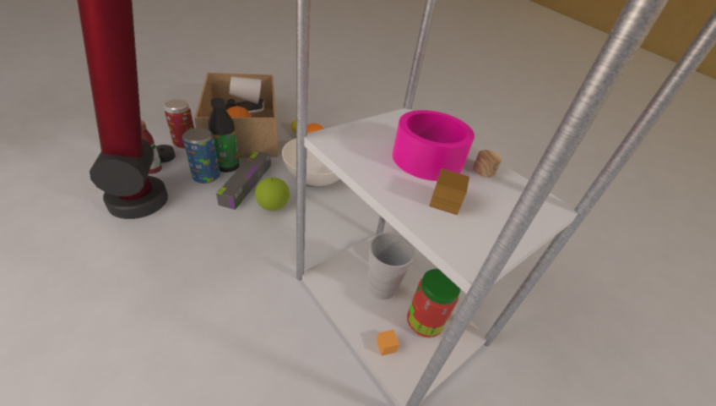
Q: Which is nearest the camera out of the cylinder at (487, 163) and the cup at (246, 89)?
A: the cylinder
Q: Depth reading at the block at (387, 342)?
A: The block at (387, 342) sits about 550 millimeters away.
Q: Say the depth of the spot at pixel (311, 241).
A: 749 millimeters from the camera.
Q: how much behind the spot at pixel (643, 301) is the spot at pixel (38, 67)
A: About 497 millimeters.
Q: Estimate the true distance between the spot at pixel (38, 67) and the cup at (246, 89).
A: Roughly 850 millimeters.
Q: If you stretched a string from the spot at pixel (157, 123) straight to the block at (387, 342), how long would it be?
A: Estimated: 937 millimeters.
Q: For my depth test, please say which of the spot at pixel (463, 315) and the spot at pixel (321, 297) is the farther object.
A: The spot at pixel (321, 297) is more distant.
Q: Where along the depth axis is the spot at pixel (143, 107), counting from the camera?
A: The spot at pixel (143, 107) sits about 1098 millimeters away.
